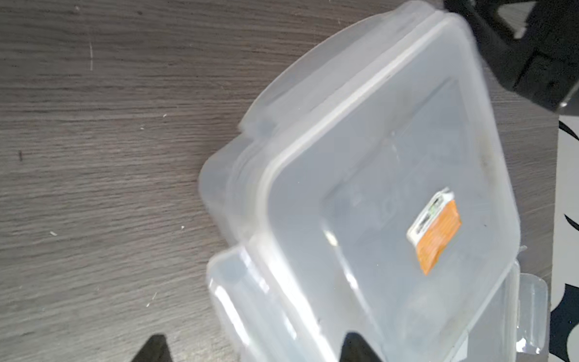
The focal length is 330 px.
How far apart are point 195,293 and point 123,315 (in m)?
0.042

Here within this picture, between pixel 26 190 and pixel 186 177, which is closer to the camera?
pixel 26 190

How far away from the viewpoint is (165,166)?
18.0 centimetres

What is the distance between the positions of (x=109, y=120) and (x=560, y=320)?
67.7 cm

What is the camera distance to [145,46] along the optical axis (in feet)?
0.551

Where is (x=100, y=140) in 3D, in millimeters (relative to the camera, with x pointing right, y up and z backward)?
(-99, 20, -159)

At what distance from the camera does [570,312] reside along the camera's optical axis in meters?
0.547

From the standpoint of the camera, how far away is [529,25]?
17.0 centimetres

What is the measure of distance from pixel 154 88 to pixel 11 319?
129 millimetres

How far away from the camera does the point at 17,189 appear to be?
0.140 metres

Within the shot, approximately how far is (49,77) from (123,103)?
3.5 cm

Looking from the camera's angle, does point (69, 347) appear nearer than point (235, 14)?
Yes

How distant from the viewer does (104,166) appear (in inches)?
6.35

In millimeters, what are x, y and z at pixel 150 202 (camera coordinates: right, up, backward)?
(-79, -11, -177)

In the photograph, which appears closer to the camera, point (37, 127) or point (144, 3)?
point (37, 127)

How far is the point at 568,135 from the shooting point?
52.8 cm

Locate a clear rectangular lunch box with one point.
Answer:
(381, 216)

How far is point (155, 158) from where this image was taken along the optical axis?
0.176 meters
